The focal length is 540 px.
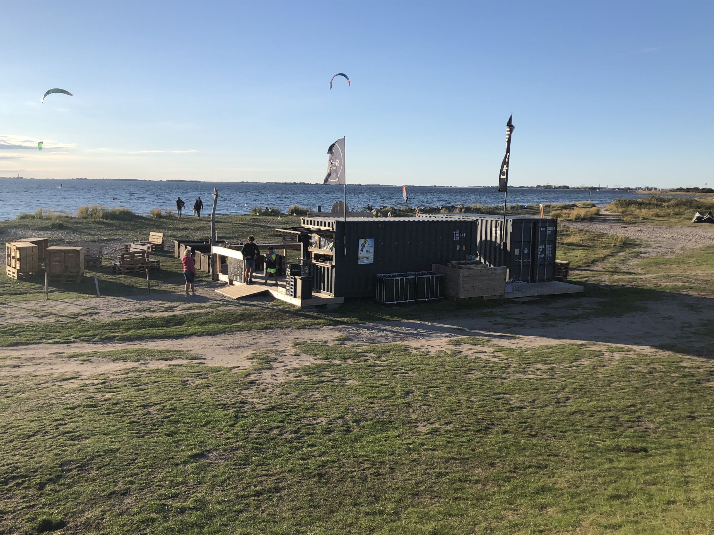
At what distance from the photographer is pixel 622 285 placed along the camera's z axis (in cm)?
2369

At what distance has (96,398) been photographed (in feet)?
31.5

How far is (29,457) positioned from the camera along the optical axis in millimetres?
7254

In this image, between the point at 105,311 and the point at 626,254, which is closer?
the point at 105,311

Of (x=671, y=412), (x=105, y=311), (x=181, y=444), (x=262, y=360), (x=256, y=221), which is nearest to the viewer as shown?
(x=181, y=444)

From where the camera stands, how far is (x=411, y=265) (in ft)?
66.5

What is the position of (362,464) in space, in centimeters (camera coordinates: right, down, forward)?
(7, 268, 734)

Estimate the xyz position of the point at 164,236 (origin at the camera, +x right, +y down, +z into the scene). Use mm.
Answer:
(-12964, -2081, 36594)

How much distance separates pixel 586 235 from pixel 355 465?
39.2m

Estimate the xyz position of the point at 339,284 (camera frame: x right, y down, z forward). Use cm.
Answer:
(-60, 59, 1892)

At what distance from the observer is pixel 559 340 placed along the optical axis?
1500cm

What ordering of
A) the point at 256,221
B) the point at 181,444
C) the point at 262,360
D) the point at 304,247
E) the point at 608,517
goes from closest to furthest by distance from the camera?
the point at 608,517 → the point at 181,444 → the point at 262,360 → the point at 304,247 → the point at 256,221

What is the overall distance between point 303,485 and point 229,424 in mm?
2211

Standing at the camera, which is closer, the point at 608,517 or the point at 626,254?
the point at 608,517

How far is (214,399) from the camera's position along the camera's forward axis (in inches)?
380

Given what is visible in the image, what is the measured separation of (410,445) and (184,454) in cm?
321

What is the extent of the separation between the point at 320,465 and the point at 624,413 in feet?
18.1

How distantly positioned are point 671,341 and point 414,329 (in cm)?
700

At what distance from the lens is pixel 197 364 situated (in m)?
12.2

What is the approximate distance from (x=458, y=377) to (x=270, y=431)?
459 cm

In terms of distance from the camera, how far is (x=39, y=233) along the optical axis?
35.1m

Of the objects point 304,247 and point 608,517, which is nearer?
point 608,517

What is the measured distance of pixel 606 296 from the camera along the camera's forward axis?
21453 millimetres
